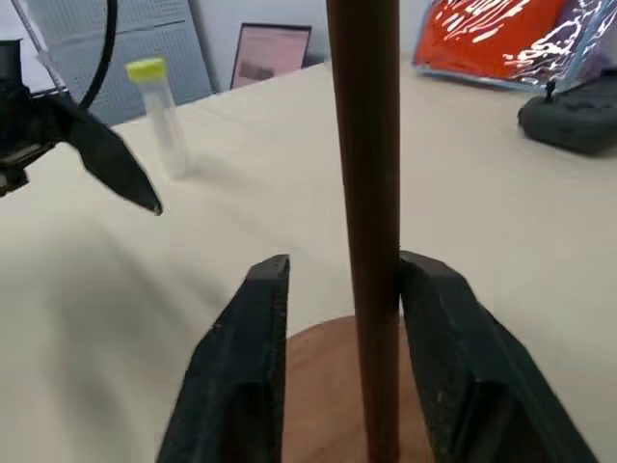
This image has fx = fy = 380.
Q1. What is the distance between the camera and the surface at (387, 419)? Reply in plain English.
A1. The depth is 4 in.

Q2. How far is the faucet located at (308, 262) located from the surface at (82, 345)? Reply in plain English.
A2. I can't spot any faucet.

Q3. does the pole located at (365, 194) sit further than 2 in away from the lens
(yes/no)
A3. yes

